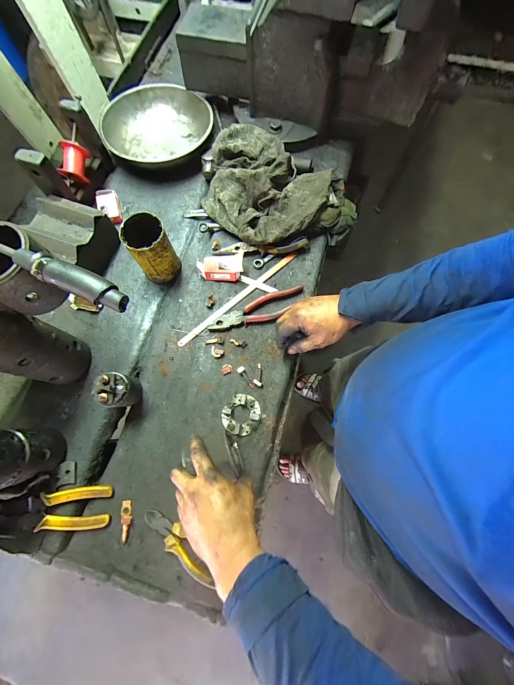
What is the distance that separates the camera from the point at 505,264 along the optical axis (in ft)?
1.027

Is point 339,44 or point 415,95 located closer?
point 339,44

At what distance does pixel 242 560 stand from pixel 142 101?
931 millimetres

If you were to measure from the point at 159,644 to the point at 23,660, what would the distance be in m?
0.504

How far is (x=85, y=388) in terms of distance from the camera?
1.599ft

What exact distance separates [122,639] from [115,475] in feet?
4.153

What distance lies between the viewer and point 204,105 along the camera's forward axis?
2.048ft

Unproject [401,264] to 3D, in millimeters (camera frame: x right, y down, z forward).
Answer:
(960, -522, 1762)

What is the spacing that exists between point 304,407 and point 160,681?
46.85 inches

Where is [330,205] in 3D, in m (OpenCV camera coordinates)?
(0.153, -0.285, 0.552)

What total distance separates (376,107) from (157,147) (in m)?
0.500

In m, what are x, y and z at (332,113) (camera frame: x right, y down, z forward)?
(0.167, -0.506, 0.586)

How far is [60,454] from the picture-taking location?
44.5 cm

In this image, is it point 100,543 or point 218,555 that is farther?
point 100,543

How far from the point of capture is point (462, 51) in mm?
1586

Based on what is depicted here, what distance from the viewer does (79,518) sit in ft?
1.382

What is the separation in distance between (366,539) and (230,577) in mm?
196

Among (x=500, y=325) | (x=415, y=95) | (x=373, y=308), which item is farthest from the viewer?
(x=415, y=95)

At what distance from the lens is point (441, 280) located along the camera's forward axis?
13.79 inches

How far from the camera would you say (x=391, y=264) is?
1.772 m

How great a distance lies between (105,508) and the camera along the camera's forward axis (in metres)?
0.437

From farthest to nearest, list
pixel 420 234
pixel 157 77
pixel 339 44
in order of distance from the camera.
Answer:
pixel 420 234 → pixel 157 77 → pixel 339 44

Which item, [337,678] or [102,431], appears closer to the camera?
[337,678]
